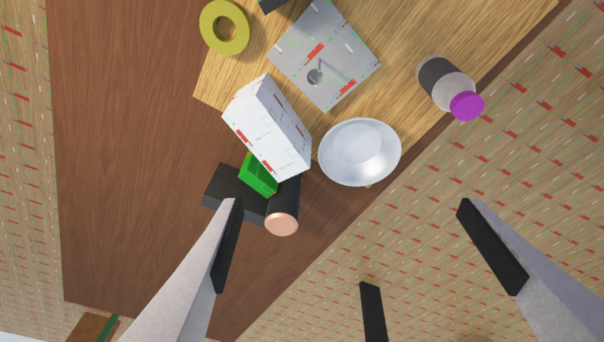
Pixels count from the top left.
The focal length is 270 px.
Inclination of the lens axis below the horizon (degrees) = 52
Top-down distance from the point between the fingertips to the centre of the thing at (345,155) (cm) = 19.3
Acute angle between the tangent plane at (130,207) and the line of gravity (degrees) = 90
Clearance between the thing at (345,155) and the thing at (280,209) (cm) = 4.9
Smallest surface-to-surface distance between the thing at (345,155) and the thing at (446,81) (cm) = 6.7
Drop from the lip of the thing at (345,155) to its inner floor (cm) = 3.3
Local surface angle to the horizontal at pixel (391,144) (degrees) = 50
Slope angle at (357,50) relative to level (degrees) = 0
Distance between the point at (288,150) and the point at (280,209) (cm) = 9.5
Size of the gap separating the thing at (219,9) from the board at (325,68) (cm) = 2.8
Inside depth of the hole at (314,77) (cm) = 1.4
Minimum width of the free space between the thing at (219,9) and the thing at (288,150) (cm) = 4.4
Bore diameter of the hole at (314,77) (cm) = 2.4
